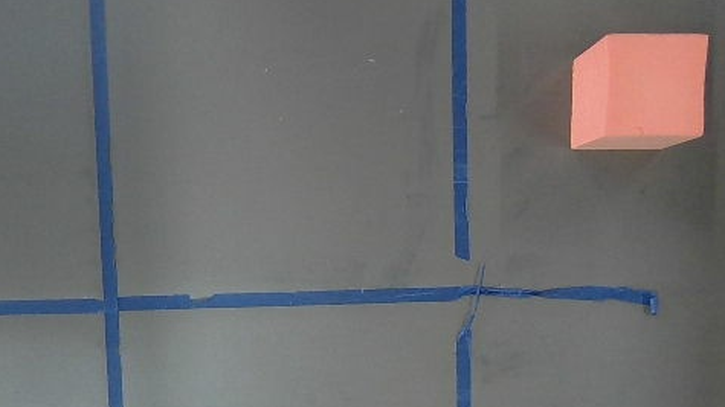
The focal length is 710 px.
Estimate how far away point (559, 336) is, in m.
0.490
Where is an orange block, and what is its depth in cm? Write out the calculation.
Location: (637, 89)
Edges: (571, 92), (704, 92)
Apparent span = 704 - 571 = 133 px
Real span ≈ 8.1 cm
Distance = focal length × real span / apparent span = 710 × 8.1 / 133 = 43.2 cm
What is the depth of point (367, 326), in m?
0.489
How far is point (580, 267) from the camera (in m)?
0.486
